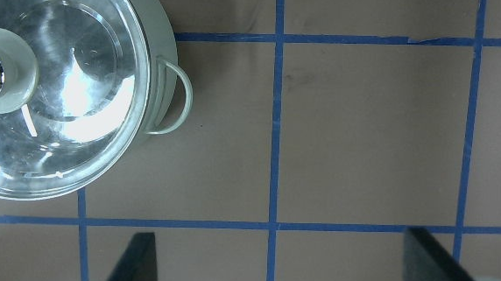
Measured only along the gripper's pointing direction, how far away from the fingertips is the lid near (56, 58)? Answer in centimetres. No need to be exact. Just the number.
24
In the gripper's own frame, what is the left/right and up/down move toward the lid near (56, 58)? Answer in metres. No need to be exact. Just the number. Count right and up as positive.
(-0.19, 0.07)
